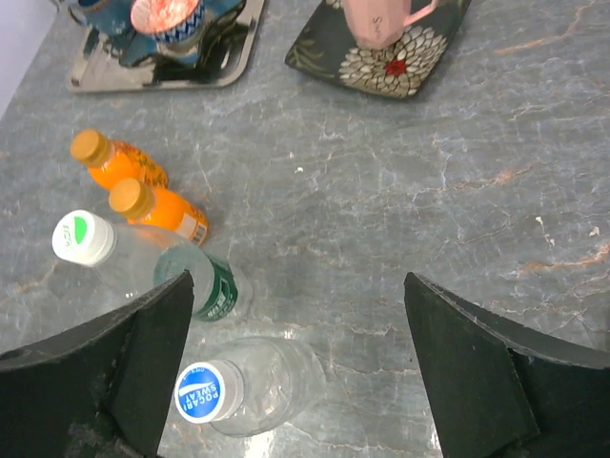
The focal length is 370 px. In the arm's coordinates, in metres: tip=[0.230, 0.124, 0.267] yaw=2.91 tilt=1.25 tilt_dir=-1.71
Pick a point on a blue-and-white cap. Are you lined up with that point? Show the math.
Blue-and-white cap: pixel (208, 391)
Spot straight below the gripper: (371, 338)
Error right in the picture ≈ -0.062 m
Error up in the picture ≈ -0.043 m
Picture right, in the arm's axes = (cos(yaw), sin(yaw)) = (cos(2.91), sin(2.91)) = (-0.973, 0.230)
Picture up, in the arm's axes = (-sin(yaw), cos(yaw)) = (-0.230, -0.973)
Move = error right × picture right + error up × picture up = -0.062 × (-0.973, 0.230) + (-0.043) × (-0.230, -0.973) = (0.070, 0.028) m
Target = tip + move = (0.230, 0.124) + (0.070, 0.028) = (0.300, 0.152) m
Length of the move = √(0.070² + 0.028²) = 0.075 m
Lined up (within 0.02 m)? 0.075 ≥ 0.02, so no
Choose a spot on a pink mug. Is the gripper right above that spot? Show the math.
Pink mug: pixel (377, 23)
Spot straight below the gripper: (371, 338)
Error right in the picture ≈ 0.042 m
Error up in the picture ≈ 0.347 m
Picture right, in the arm's axes = (cos(yaw), sin(yaw)) = (cos(2.91), sin(2.91)) = (-0.973, 0.230)
Picture up, in the arm's axes = (-sin(yaw), cos(yaw)) = (-0.230, -0.973)
Move = error right × picture right + error up × picture up = 0.042 × (-0.973, 0.230) + 0.347 × (-0.230, -0.973) = (-0.121, -0.328) m
Target = tip + move = (0.230, 0.124) + (-0.121, -0.328) = (0.109, -0.204) m
Length of the move = √((-0.121)² + (-0.328)²) = 0.350 m
Lined up (within 0.02 m)? 0.350 ≥ 0.02, so no
